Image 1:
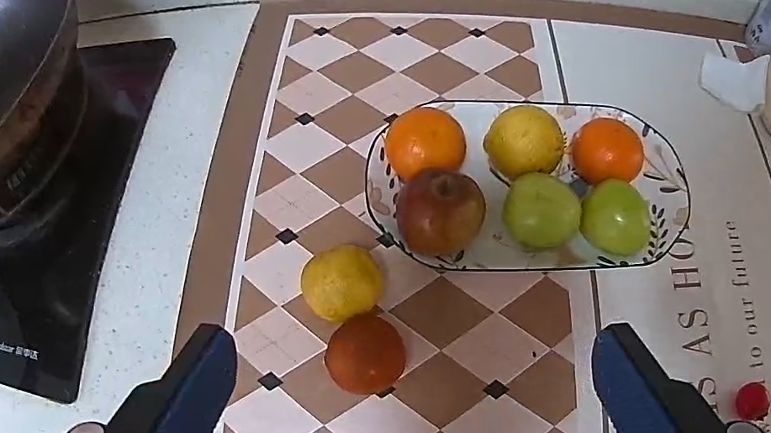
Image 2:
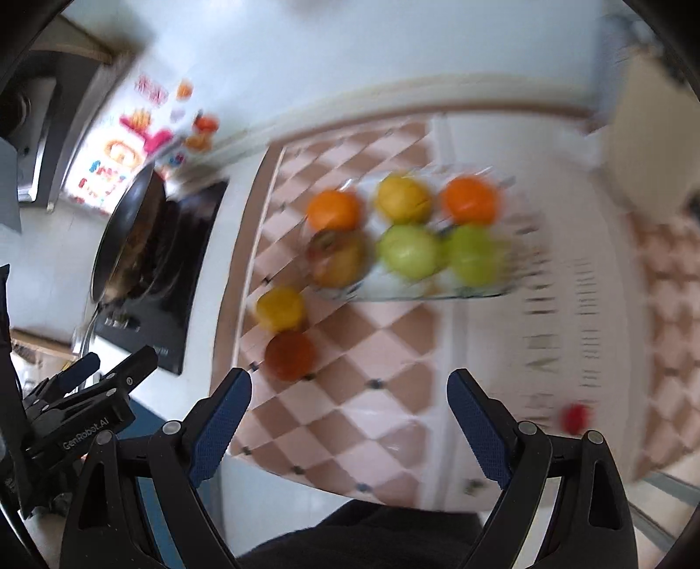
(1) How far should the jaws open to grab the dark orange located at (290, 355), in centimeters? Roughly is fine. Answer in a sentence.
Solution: I'd put it at 6 centimeters.
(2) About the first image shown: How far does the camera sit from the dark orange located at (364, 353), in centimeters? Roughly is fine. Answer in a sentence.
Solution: The dark orange located at (364, 353) sits about 32 centimeters away.
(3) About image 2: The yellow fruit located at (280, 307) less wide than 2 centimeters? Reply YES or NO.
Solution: NO
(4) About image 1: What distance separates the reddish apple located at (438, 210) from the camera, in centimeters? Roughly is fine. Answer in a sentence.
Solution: The camera is 36 centimeters from the reddish apple located at (438, 210).
